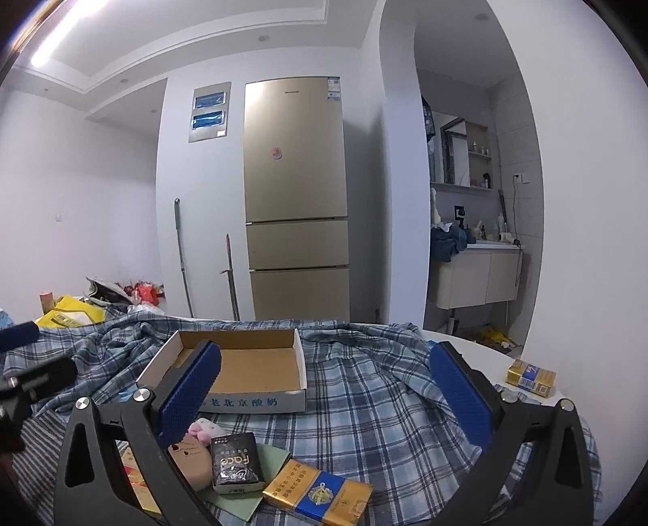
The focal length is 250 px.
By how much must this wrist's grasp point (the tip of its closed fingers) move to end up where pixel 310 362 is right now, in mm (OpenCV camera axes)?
(-22, 123, 281)

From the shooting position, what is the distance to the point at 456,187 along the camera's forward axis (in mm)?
1658

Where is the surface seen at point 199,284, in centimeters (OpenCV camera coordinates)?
(-97.0, 11.2, 178.1)

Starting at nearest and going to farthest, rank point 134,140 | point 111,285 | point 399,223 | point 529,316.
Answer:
1. point 111,285
2. point 399,223
3. point 529,316
4. point 134,140

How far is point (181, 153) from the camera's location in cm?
156.7

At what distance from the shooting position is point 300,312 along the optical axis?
1.327 metres

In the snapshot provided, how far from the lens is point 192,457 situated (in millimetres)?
164

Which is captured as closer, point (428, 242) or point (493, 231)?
point (428, 242)

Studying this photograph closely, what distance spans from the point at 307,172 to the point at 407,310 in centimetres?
96.7

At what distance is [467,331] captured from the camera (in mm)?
1896

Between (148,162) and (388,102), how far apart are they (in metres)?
3.305

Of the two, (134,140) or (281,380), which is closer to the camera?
(281,380)

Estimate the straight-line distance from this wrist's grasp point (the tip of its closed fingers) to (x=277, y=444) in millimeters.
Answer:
197

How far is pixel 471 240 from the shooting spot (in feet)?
4.388

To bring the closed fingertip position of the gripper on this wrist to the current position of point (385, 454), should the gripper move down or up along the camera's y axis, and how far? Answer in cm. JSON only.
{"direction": "down", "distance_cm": 16.2}

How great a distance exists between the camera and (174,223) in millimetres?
1679

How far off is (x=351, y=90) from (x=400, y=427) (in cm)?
203.0

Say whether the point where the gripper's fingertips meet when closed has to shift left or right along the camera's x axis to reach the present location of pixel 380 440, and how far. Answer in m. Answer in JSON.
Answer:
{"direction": "right", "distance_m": 0.065}

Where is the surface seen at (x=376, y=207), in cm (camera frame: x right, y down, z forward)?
(35.5, -41.2, 158.1)

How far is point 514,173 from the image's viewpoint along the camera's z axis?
1.482 metres

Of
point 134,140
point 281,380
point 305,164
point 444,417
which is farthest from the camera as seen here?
point 134,140

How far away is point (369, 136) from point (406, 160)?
50.4 centimetres

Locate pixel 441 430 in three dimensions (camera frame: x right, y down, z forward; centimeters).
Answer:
(13.8, 18.7, 22.1)

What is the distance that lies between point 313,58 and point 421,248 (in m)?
1.691

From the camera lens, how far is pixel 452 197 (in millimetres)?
1668

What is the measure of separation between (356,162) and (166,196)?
149.4 centimetres

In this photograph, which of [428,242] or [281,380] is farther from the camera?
[428,242]
